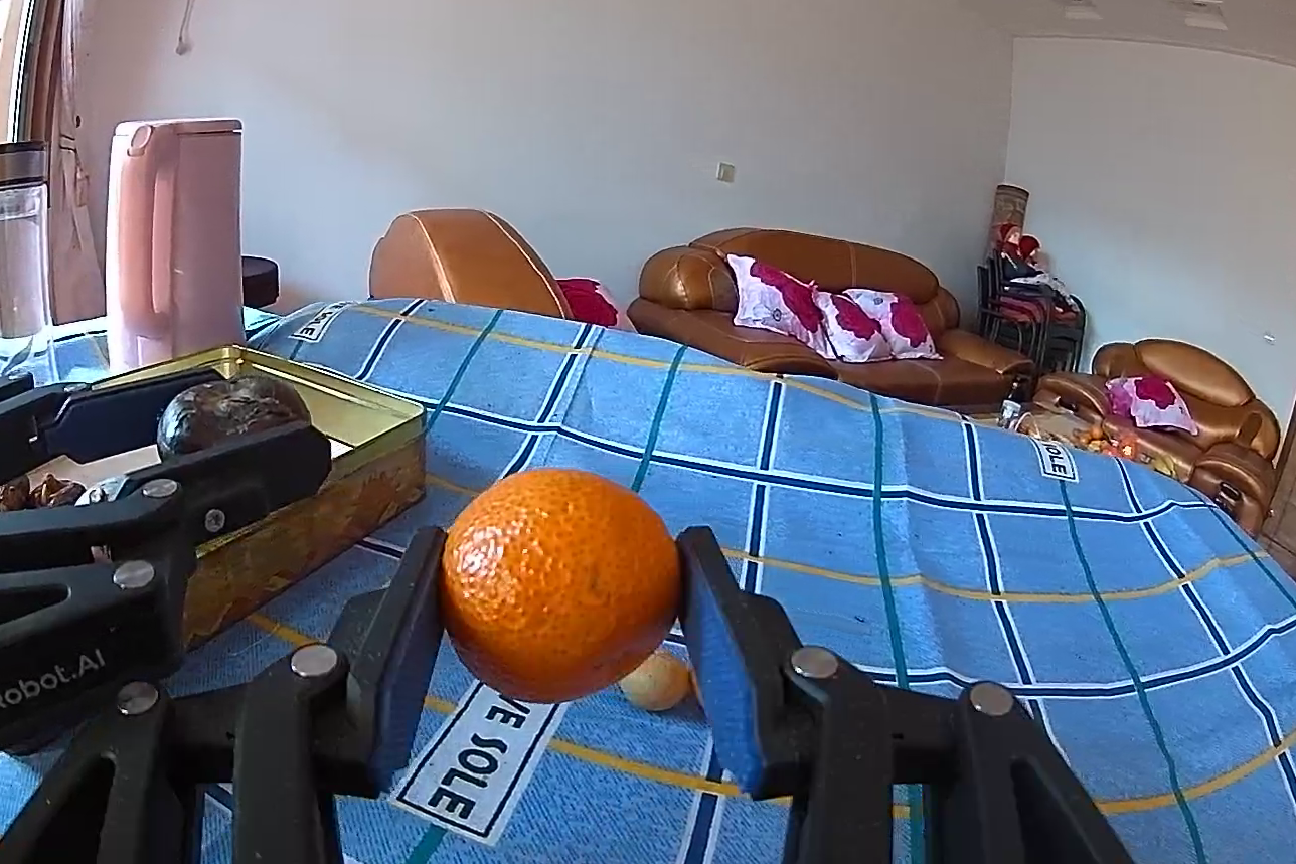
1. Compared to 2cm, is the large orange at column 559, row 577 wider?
Yes
